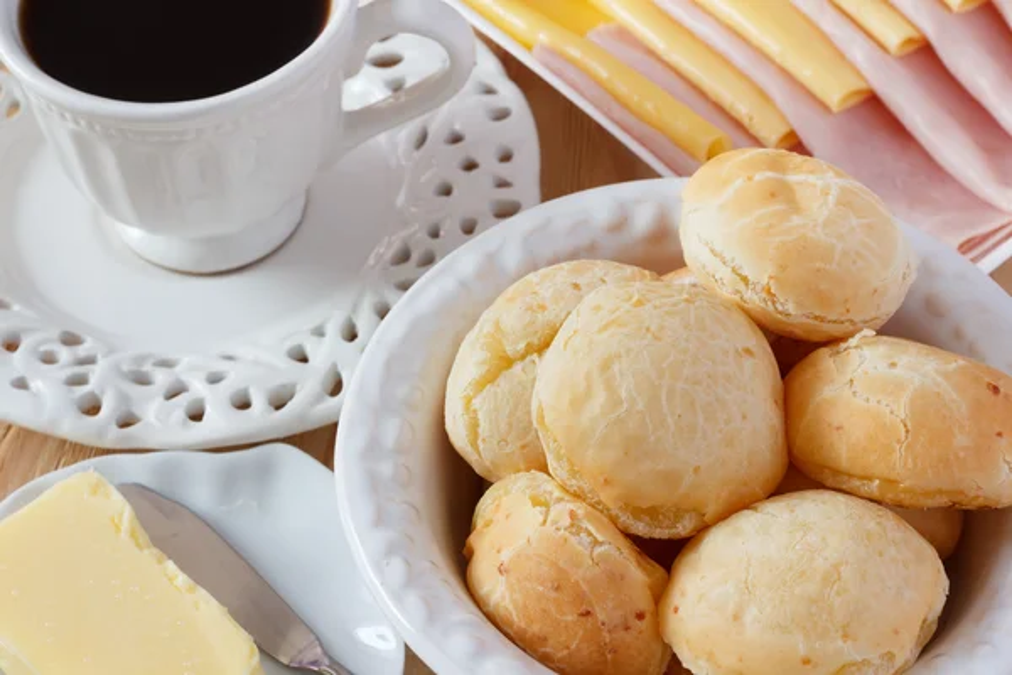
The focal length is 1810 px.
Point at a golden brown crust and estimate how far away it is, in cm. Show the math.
Position in the image: (662, 407)
Endpoints: (577, 309), (742, 505)
Span in the image = √((742 − 577)² + (505 − 309)²) = 256 px
Actual span ≈ 5.2 cm
Distance from the camera = focal length × actual span ÷ span in the image = 1810 × 5.2 ÷ 256 = 36.8 cm
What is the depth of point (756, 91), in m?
0.521
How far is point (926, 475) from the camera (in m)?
0.364
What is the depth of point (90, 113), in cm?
42.8
